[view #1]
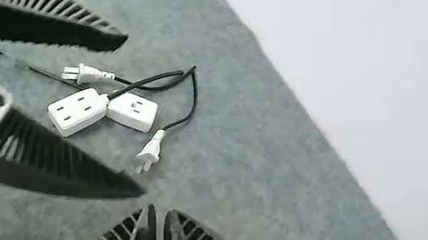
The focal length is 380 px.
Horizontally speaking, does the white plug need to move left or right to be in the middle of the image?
Right
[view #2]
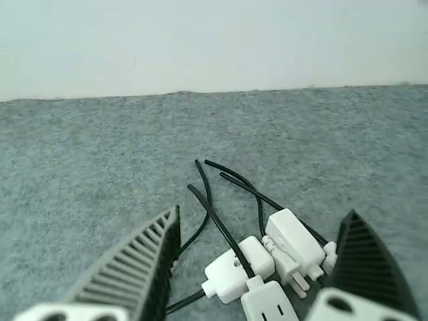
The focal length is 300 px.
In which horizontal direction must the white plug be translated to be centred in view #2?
Left
